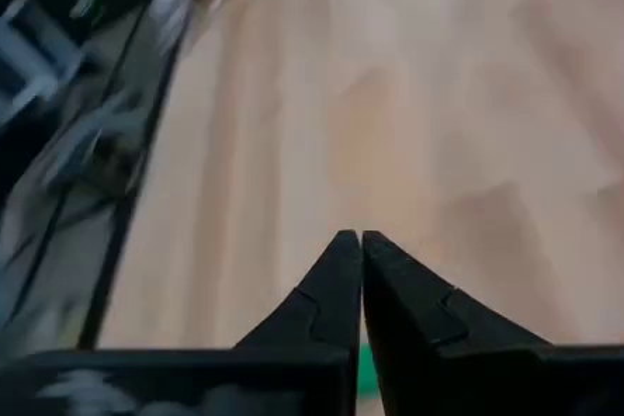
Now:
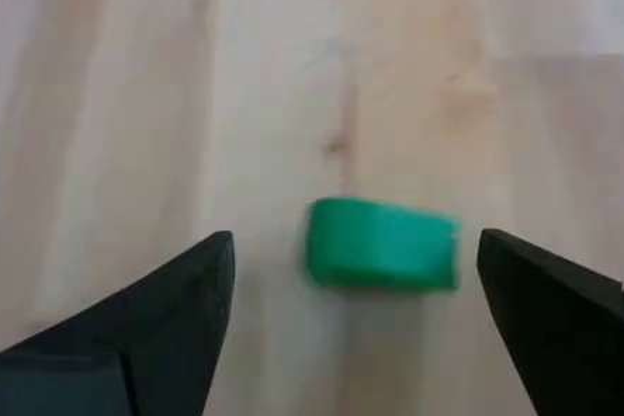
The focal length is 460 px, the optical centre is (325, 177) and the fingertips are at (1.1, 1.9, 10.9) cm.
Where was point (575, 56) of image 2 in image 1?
[480, 191]
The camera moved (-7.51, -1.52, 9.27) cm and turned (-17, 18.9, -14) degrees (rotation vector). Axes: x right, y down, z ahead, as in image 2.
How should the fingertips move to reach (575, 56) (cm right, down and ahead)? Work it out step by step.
Same point in image 1: (480, 191)
Lens distortion: small
With the camera's turn undone = (480, 191) rotated by (17, -18.9, 14) degrees = (334, 73)
Disparity in x = 334 - 575 = -241 px
Pixels from centre = 334 - 325 = 9 px
Depth = (focal length * move right - pixels from centre * move ahead) / disparity = (460 * (-7.51) - 9 * 9.27) / (-241) = (-3454.6 - 83.43) / (-241) = -3538.03 / (-241) = 14.7 cm
Right of the camera = (x - centre x) * depth / focal length = (575 - 325) * 14.7 / 460 = 8.0 cm
Down from the camera = (y - centre y) * depth / focal length = (56 - 177) * 14.7 / 460 = -3.9 cm
From the fingertips = (right, down, depth) - fingertips = (8.0, -3.9, 14.7) - (1.1, 1.9, 10.9) = (6.9, -5.8, 3.8) cm
Between the fingers? no
